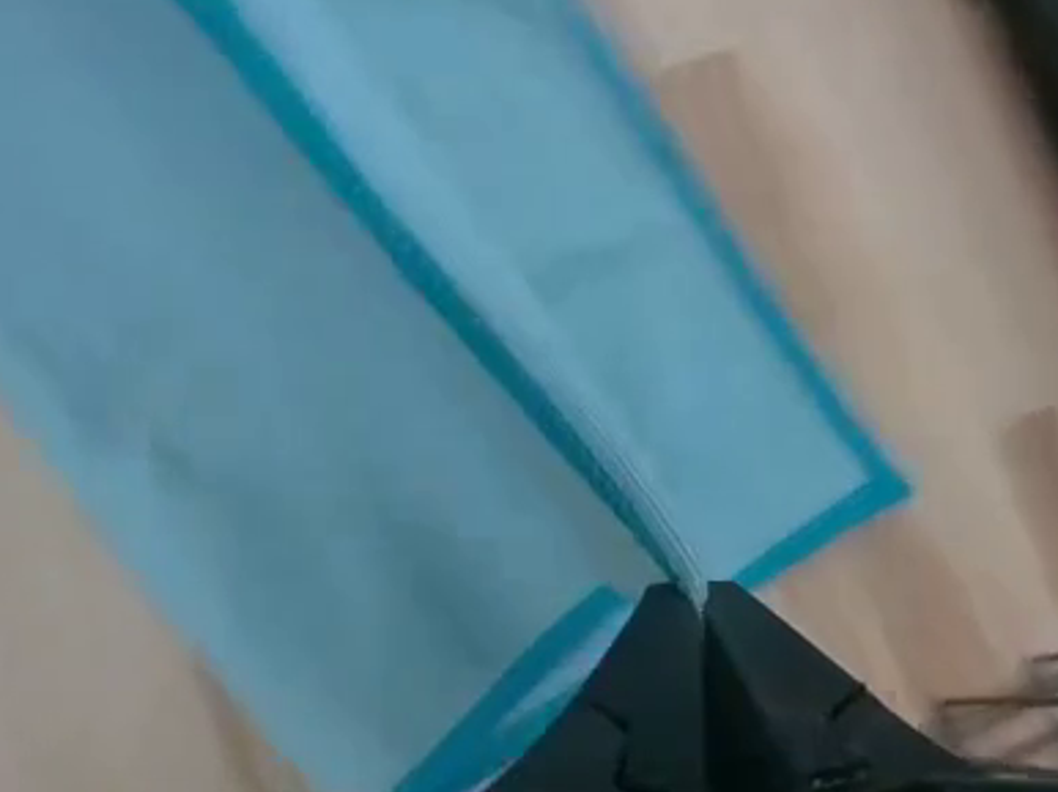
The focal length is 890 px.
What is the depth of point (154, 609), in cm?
19.6
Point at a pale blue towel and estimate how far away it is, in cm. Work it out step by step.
Position in the image: (324, 267)
Edge pixels: (27, 432), (590, 31)
Apparent size = sqrt((590 - 27)^2 + (432 - 31)^2) = 691 px
Physical size ≈ 16.4 cm
Distance from the camera = focal length * physical size / apparent size = 890 * 16.4 / 691 = 21.1 cm
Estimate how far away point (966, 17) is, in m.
0.237
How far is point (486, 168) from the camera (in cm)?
21.7
